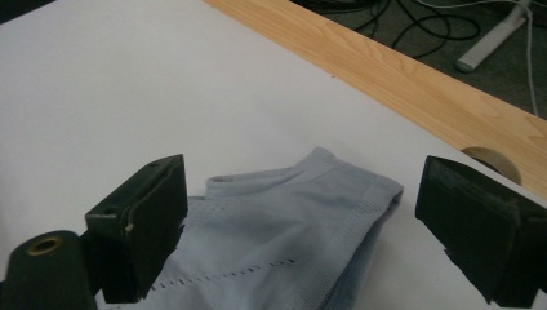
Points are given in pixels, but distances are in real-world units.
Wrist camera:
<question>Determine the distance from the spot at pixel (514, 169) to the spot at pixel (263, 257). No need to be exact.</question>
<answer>~22 centimeters</answer>
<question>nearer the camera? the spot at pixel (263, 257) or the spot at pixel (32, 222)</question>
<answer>It's the spot at pixel (263, 257).</answer>
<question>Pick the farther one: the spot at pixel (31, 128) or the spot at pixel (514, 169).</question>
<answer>It would be the spot at pixel (31, 128).</answer>
